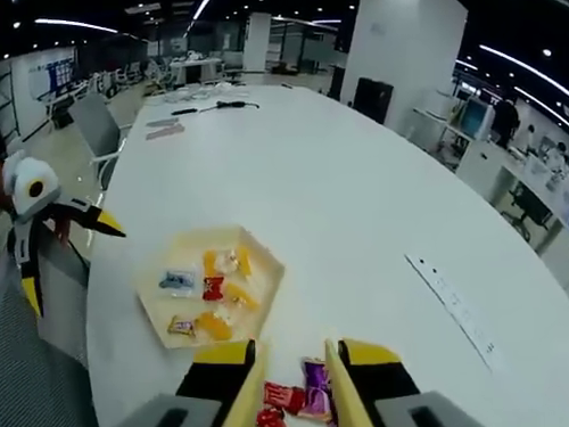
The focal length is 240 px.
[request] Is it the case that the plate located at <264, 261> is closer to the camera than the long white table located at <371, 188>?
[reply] yep
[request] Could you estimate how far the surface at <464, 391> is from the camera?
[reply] approx. 20.8 cm
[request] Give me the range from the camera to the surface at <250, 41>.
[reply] approx. 471.3 cm
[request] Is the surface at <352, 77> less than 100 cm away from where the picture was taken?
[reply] nope
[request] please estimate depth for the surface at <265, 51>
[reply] approx. 510.9 cm
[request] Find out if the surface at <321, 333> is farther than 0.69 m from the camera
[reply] nope
